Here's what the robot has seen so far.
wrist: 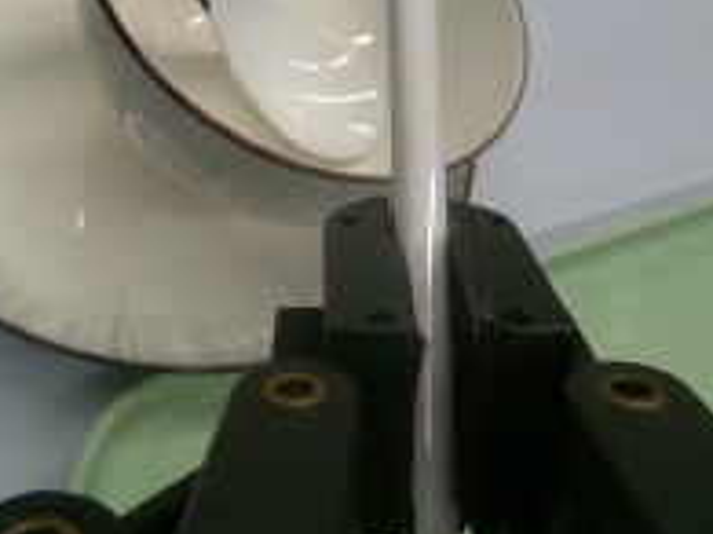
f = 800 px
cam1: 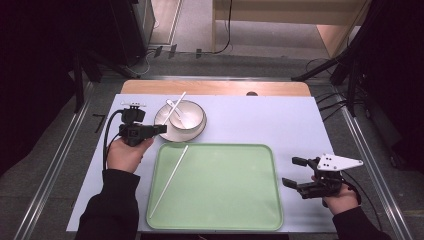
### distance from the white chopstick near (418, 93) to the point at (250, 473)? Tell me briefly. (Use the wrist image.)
Estimated: 5.7 centimetres.

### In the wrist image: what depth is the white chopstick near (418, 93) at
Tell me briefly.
Somewhere near 10.1 centimetres.

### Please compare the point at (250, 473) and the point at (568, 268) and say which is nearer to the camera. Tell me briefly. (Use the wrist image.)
It looks like the point at (250, 473) is nearer.

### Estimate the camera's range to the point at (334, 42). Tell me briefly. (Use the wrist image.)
23.1 centimetres, roughly.

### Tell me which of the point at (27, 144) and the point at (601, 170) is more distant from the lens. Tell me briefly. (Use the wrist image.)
The point at (601, 170) is the more distant one.

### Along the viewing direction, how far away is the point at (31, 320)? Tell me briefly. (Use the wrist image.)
Maybe 18.1 centimetres.

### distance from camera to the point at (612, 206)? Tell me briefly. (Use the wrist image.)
I'd say 30.4 centimetres.

